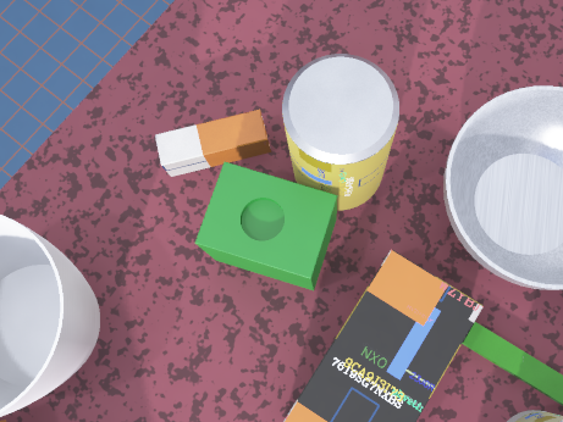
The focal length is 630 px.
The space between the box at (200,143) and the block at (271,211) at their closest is 23 mm.
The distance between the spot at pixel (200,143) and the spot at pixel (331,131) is 133 mm.
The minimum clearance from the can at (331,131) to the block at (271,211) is 4 mm.
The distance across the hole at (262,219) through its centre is 27 mm.
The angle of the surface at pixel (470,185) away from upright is 52°.
